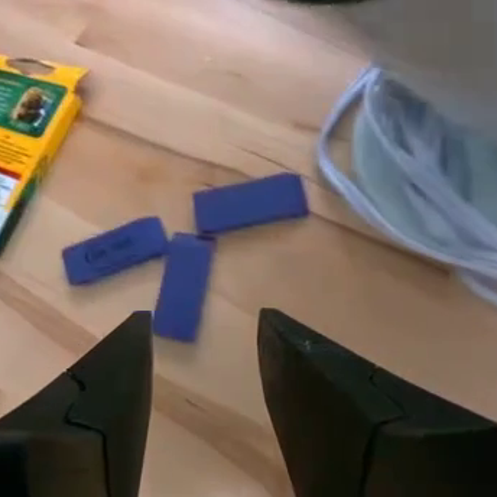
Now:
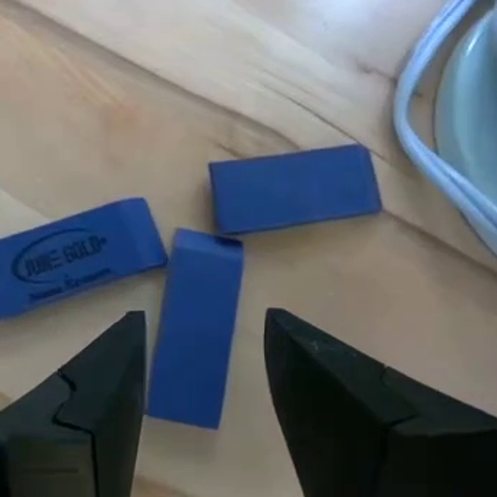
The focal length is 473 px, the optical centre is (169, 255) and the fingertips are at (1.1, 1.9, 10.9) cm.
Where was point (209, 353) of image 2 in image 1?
[190, 301]
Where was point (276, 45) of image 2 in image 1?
[239, 120]
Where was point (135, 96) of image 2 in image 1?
[154, 160]
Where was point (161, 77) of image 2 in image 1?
[169, 148]
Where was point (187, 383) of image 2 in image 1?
[176, 317]
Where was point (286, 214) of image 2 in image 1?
[239, 218]
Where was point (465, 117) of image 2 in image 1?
[356, 150]
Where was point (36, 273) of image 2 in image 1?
[97, 259]
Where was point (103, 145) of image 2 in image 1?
[136, 188]
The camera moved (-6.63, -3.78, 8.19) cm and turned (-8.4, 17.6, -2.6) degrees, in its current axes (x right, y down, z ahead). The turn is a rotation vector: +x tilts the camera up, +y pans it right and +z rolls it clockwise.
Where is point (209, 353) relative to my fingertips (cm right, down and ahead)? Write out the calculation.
In image 1: (190, 301)
Lens distortion: small
Corrected for the turn = (190, 301) rotated by (8.4, -17.6, 2.6) degrees = (41, 229)
Disparity in x = 41 - 209 = -168 px
Pixels from centre = 41 - 169 = -128 px
Depth = (focal length * move right - pixels from centre * move ahead) / disparity = (473 * (-6.63) - (-128) * 8.19) / (-168) = (-3135.99 - (-1048.32)) / (-168) = -2087.67 / (-168) = 12.4 cm
Right of the camera = (x - centre x) * depth / focal length = (209 - 169) * 12.4 / 473 = 1.0 cm
Down from the camera = (y - centre y) * depth / focal length = (353 - 255) * 12.4 / 473 = 2.6 cm
Offset = (right, down, depth) - fingertips = (1.0, 2.6, 12.4) - (1.1, 1.9, 10.9) = (-0.1, 0.7, 1.5) cm
Between the fingers? maybe
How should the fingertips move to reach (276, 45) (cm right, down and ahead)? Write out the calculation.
In image 1: (239, 120)
Lens distortion: small
Corrected for the turn = (239, 120) rotated by (8.4, -17.6, 2.6) degrees = (100, 41)
Disparity in x = 100 - 276 = -176 px
Pixels from centre = 100 - 169 = -69 px
Depth = (focal length * move right - pixels from centre * move ahead) / disparity = (473 * (-6.63) - (-69) * 8.19) / (-176) = (-3135.99 - (-565.11)) / (-176) = -2570.88 / (-176) = 14.6 cm
Right of the camera = (x - centre x) * depth / focal length = (276 - 169) * 14.6 / 473 = 3.3 cm
Down from the camera = (y - centre y) * depth / focal length = (45 - 255) * 14.6 / 473 = -6.5 cm
Offset = (right, down, depth) - fingertips = (3.3, -6.5, 14.6) - (1.1, 1.9, 10.9) = (2.2, -8.4, 3.7) cm
Between the fingers? no
